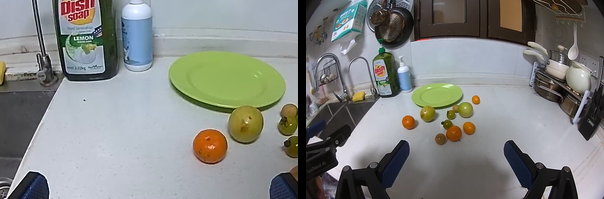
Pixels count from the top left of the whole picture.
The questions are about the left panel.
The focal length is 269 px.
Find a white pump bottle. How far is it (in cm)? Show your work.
Location: (137, 30)
Edges: (121, 24), (152, 23)
Span in the image = √((152 - 121)² + (24 - 23)²) = 31 px
Physical span ≈ 5.9 cm
Depth = focal length × physical span / span in the image = 269 × 5.9 / 31 = 51.2 cm
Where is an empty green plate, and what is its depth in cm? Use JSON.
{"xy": [227, 81], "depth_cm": 49.7}
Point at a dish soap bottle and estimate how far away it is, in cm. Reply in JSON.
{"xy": [85, 28], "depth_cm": 44.7}
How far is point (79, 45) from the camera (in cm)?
46.2
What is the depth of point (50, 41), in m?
0.563
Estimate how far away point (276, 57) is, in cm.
61.6
